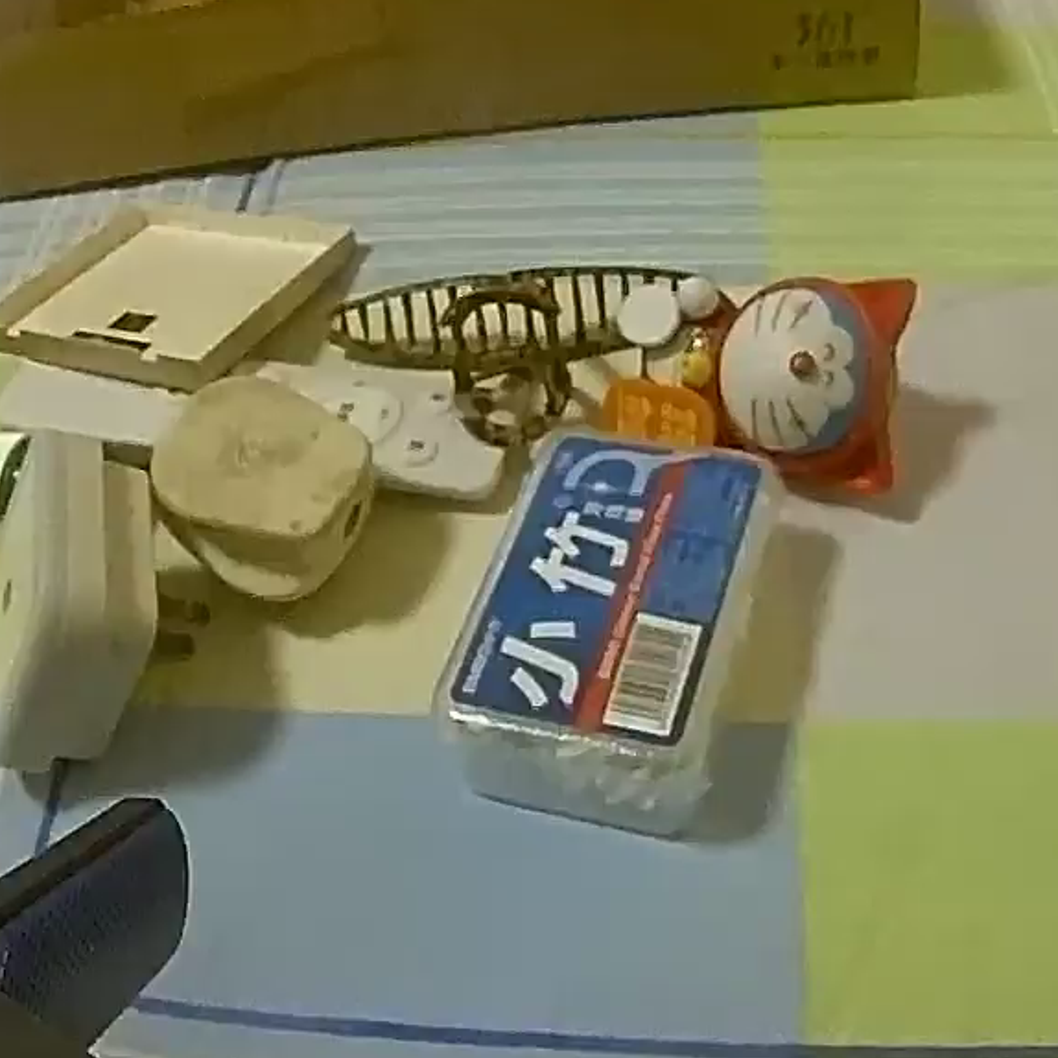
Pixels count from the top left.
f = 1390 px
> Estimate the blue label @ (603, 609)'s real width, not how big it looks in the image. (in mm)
The blue label @ (603, 609) measures 47 millimetres across.
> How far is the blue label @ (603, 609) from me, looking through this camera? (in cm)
The blue label @ (603, 609) lies at roughly 28.1 centimetres from the camera.
